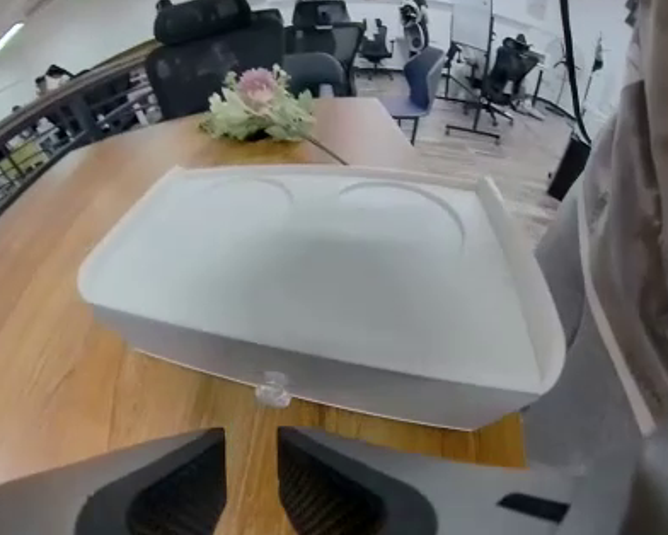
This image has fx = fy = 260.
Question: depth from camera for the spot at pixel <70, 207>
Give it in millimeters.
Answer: 312

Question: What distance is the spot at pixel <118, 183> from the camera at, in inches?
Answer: 13.8

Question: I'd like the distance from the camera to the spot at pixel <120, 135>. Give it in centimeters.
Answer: 57.5

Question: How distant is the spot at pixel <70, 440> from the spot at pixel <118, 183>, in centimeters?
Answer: 43.5

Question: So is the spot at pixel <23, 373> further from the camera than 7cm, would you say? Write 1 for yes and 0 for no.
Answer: 1

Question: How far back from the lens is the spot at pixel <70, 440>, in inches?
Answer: 3.8

